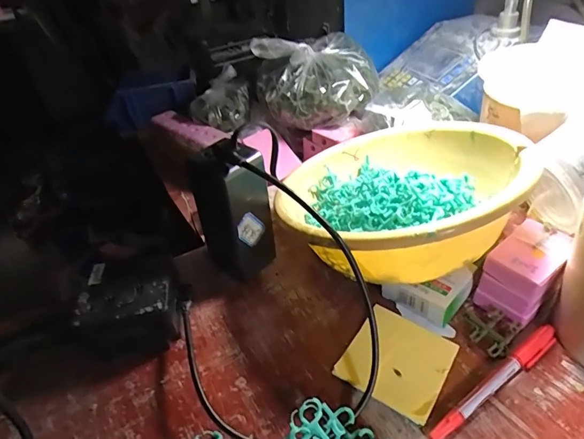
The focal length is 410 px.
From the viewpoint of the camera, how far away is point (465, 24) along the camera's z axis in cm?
61.7

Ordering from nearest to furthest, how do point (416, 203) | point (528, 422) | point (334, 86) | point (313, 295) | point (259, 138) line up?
point (528, 422) → point (416, 203) → point (313, 295) → point (334, 86) → point (259, 138)

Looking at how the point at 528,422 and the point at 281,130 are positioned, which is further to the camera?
the point at 281,130

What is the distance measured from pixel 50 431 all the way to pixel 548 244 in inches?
16.40

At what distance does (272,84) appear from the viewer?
548mm

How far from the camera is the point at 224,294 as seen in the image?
0.396m

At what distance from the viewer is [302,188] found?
443mm

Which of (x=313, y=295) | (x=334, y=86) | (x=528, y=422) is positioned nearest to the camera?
(x=528, y=422)

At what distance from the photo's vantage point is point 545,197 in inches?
15.68

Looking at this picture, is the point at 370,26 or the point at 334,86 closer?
the point at 334,86

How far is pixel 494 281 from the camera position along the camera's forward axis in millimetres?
335

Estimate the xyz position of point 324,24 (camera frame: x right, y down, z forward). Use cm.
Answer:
(5.1, -30.0, 62.5)

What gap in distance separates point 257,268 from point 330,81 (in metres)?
0.253

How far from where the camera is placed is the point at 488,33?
0.566 metres

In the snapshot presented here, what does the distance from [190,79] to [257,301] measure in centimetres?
48.5

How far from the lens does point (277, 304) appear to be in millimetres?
382

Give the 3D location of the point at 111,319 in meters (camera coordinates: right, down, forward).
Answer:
(-0.142, 0.079, 0.321)

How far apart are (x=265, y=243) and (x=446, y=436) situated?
0.718 feet

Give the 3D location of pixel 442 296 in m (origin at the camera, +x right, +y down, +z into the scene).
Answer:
(0.125, 0.064, 0.337)

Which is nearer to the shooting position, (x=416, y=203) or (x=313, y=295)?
(x=416, y=203)

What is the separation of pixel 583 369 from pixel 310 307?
217 mm

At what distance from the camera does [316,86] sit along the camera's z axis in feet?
1.684

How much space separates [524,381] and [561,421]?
1.24 inches
